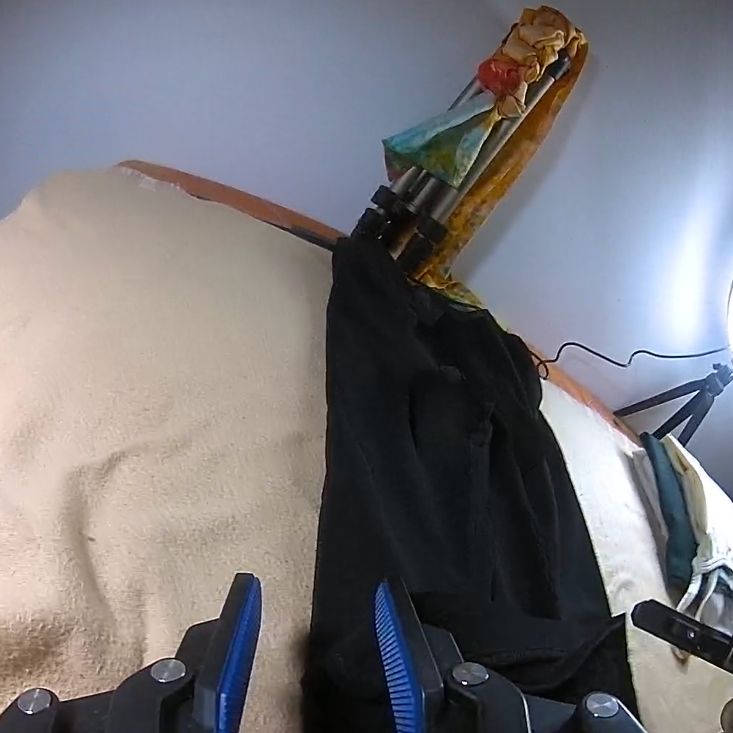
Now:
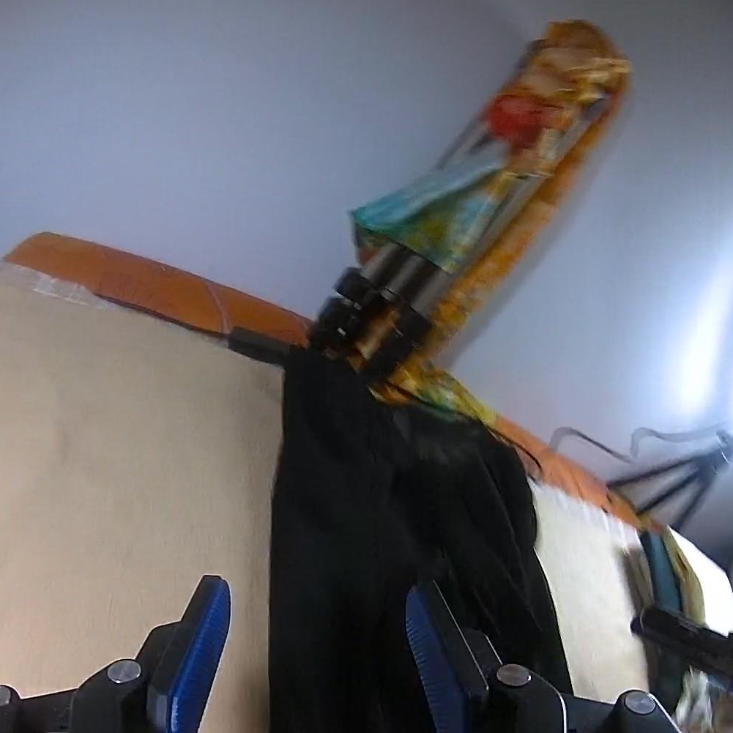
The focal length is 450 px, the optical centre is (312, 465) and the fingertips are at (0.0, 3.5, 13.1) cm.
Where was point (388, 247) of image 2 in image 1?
[411, 169]
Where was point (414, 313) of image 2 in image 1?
[433, 221]
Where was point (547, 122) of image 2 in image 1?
[521, 77]
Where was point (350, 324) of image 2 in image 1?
[384, 229]
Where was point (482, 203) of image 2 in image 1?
[479, 137]
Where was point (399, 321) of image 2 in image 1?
[421, 227]
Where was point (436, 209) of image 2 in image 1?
[445, 140]
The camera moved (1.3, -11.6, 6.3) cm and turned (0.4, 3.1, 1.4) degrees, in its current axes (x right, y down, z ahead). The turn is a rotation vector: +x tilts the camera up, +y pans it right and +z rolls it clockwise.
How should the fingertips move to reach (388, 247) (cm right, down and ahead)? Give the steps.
In image 1: (411, 169)
Lens distortion: too large to triangulate
Depth ≈ 26.3 cm
Right of the camera ≈ 4.9 cm
Down from the camera ≈ -14.1 cm
From the fingertips = (right, down, depth) - fingertips = (4.9, -14.1, 26.3) - (0.0, 3.5, 13.1) = (4.9, -17.6, 13.2) cm
Between the fingers? no
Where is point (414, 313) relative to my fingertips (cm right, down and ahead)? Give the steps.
In image 1: (433, 221)
Lens distortion: too large to triangulate
Depth ≈ 30.1 cm
Right of the camera ≈ 7.3 cm
Down from the camera ≈ -10.8 cm
From the fingertips = (right, down, depth) - fingertips = (7.3, -10.8, 30.1) - (0.0, 3.5, 13.1) = (7.3, -14.3, 17.0) cm
Between the fingers? no
